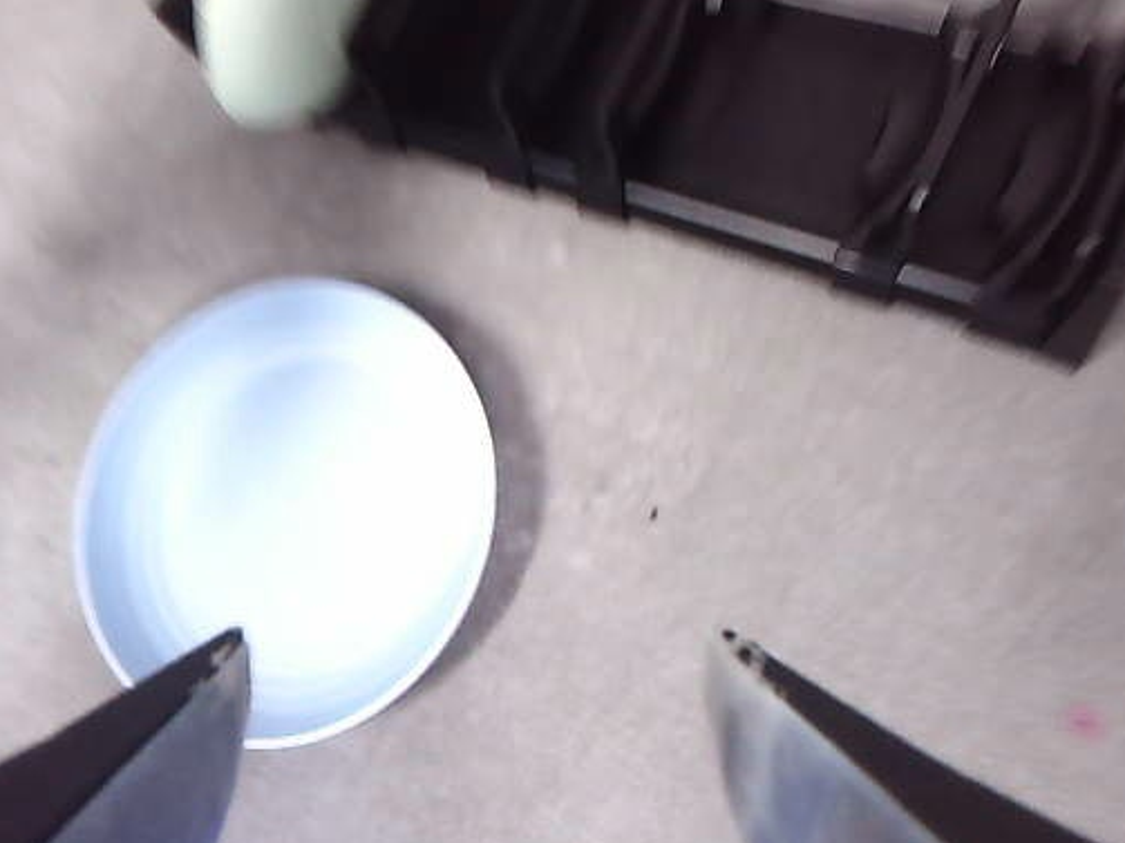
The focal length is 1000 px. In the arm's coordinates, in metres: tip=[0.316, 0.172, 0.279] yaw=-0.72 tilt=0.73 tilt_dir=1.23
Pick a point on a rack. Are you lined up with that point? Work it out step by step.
Rack: at (974, 215)
Going straight down, the gripper lands at: (711, 730)
Offset right in the picture ≈ 0.107 m
Offset up in the picture ≈ 0.186 m
Picture right, in the arm's axes = (cos(yaw), sin(yaw)) = (cos(-0.72), sin(-0.72)) = (0.752, -0.659)
Picture up, in the arm's axes = (-sin(yaw), cos(yaw)) = (0.659, 0.752)
Move = offset right · picture right + offset up · picture up = 0.107 · (0.752, -0.659) + 0.186 · (0.659, 0.752) = (0.203, 0.069) m
Goal = tip + move = (0.316, 0.172) + (0.203, 0.069) = (0.519, 0.241) m
Length of the move = √(0.203² + 0.069²) = 0.214 m
Lined up (within 0.02 m)? 0.214 ≥ 0.02, so no
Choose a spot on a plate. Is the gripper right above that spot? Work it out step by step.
Plate: at (287, 479)
Going straight down, the gripper lands at: (711, 730)
Offset right in the picture ≈ -0.183 m
Offset up in the picture ≈ 0.110 m
Picture right, in the arm's axes = (cos(yaw), sin(yaw)) = (cos(-0.72), sin(-0.72)) = (0.752, -0.659)
Picture up, in the arm's axes = (-sin(yaw), cos(yaw)) = (0.659, 0.752)
Move = offset right · picture right + offset up · picture up = -0.183 · (0.752, -0.659) + 0.110 · (0.659, 0.752) = (-0.065, 0.203) m
Goal = tip + move = (0.316, 0.172) + (-0.065, 0.203) = (0.251, 0.375) m
Length of the move = √((-0.065)² + 0.203²) = 0.213 m
Lined up (within 0.02 m)? 0.213 ≥ 0.02, so no
